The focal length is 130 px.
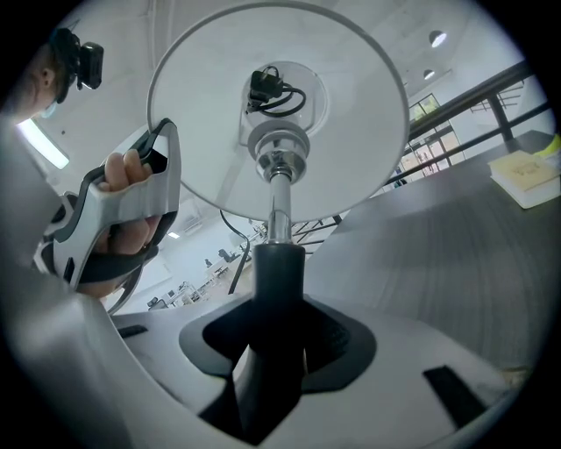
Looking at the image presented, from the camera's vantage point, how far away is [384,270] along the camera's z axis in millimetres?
274

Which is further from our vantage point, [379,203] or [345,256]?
[379,203]

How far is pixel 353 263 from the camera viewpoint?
0.384m

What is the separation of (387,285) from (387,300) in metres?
0.041

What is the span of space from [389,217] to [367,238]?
13.9 cm

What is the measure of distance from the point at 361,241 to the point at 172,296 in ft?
16.593

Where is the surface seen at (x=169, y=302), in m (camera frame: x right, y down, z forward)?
(-3.281, 2.323, 2.851)

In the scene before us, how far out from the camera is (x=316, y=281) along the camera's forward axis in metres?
0.423

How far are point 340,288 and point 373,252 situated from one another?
0.159 meters

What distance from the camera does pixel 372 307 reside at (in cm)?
21.5

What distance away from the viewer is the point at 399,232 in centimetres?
34.5

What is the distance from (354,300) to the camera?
26.2 centimetres

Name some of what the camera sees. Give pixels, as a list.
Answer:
- white dish (351, 115)

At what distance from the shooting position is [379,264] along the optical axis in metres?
0.302

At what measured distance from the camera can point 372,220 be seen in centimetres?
54.5

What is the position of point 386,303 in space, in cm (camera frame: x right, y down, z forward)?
(20.9, 16.1, 19.9)
